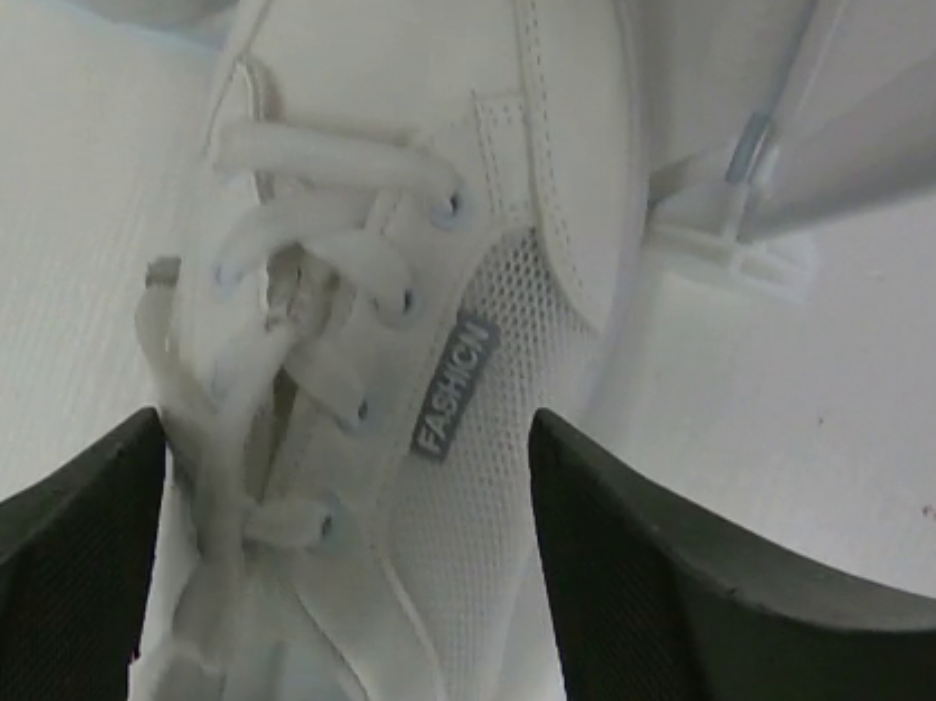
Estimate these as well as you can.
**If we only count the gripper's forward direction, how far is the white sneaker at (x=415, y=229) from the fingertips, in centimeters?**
2.6 centimeters

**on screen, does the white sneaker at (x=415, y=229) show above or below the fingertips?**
above

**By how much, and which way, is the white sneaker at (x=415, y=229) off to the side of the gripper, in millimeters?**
13 millimeters to the right

